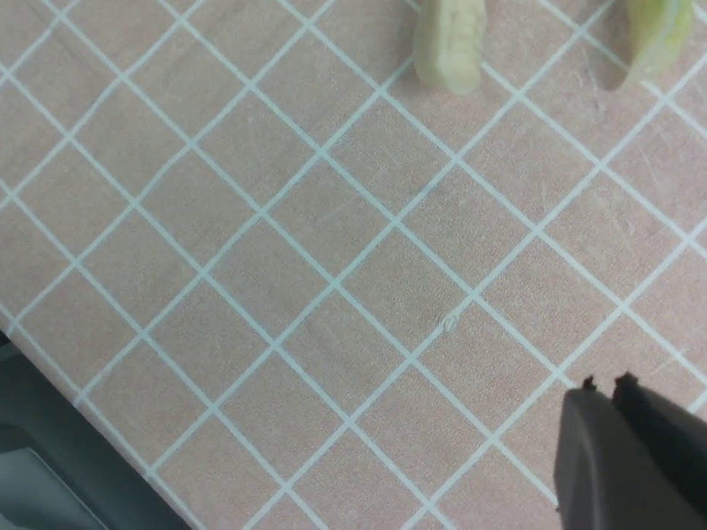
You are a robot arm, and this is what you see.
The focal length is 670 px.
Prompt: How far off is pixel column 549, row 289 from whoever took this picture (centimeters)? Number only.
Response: 30.0

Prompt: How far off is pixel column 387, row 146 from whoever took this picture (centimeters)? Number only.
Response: 31.8

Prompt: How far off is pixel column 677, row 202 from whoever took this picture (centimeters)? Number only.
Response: 29.9

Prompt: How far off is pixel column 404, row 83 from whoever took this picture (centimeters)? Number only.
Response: 32.1

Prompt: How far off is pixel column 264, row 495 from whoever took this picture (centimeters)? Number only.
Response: 30.2

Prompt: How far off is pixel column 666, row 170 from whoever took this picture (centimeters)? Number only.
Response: 30.2

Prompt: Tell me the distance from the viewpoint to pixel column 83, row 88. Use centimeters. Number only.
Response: 33.9

